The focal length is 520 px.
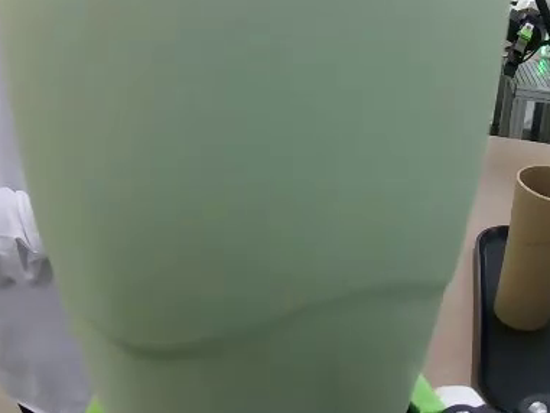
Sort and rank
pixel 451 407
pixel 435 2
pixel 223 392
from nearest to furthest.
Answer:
pixel 435 2
pixel 223 392
pixel 451 407

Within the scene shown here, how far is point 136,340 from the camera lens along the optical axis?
6.9cm

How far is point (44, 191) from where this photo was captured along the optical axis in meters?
0.06

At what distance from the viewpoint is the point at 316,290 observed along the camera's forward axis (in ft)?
0.21

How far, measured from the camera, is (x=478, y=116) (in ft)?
0.21

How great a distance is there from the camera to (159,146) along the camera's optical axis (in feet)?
0.18

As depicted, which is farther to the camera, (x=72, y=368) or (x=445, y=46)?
(x=72, y=368)

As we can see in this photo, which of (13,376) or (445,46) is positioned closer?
(445,46)

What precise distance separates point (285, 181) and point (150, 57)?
0.063 ft

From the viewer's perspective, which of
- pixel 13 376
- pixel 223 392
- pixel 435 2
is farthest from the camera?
pixel 13 376

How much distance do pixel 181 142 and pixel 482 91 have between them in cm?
3.8

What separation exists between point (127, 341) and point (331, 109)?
0.141 feet

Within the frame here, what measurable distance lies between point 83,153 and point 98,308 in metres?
0.02

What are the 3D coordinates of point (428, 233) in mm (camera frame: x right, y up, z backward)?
(20, -4, -67)

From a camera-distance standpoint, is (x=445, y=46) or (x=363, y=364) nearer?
(x=445, y=46)

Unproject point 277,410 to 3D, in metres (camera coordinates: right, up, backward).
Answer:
(0.001, -0.031, -0.076)

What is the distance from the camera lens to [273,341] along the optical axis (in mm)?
68

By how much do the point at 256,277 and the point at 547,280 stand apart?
490 millimetres

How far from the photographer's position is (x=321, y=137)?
54mm

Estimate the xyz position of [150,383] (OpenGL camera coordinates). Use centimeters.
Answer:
(-1.8, -2.7, -7.4)

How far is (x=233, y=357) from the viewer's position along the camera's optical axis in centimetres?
6.9

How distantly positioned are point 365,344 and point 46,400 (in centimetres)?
70.8

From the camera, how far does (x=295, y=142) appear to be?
5.4 centimetres
